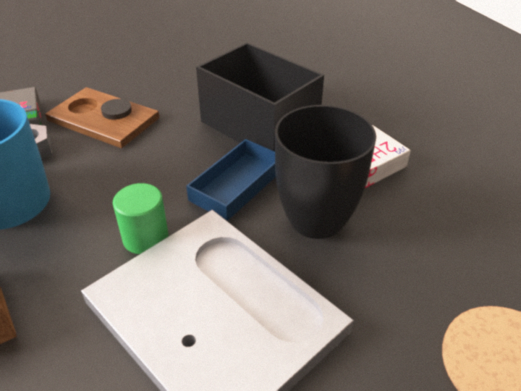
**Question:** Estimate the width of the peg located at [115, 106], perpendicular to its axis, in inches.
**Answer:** 1.3

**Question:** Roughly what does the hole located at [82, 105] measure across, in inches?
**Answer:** 1.3

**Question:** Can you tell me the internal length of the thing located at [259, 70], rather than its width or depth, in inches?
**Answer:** 4.0

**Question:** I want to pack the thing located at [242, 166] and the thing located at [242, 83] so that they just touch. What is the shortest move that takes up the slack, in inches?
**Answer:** 0.2

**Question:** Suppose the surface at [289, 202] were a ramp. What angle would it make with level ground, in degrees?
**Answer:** 82

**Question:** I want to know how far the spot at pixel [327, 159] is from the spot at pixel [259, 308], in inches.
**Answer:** 5.9

